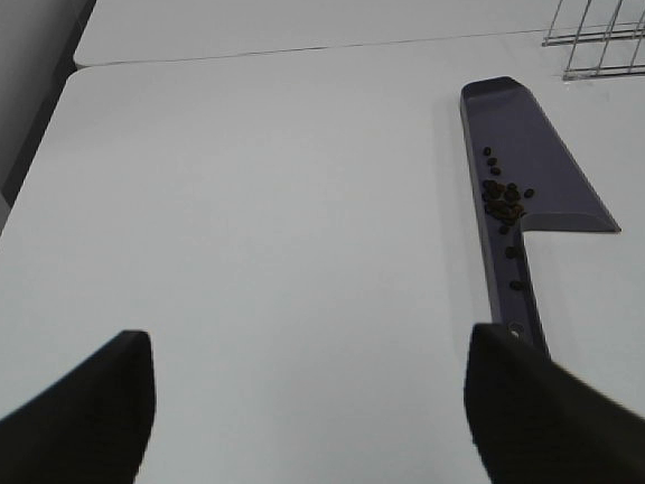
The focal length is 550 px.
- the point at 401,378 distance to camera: 38.7 centimeters
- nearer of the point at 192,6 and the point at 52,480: The point at 52,480
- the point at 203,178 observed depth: 51.3 centimeters
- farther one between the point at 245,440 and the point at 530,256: The point at 530,256
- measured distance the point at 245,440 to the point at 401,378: 11.2 centimeters
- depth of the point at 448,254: 45.3 centimeters
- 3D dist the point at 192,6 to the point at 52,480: 73.4 centimeters
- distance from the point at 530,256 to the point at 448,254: 6.4 centimeters
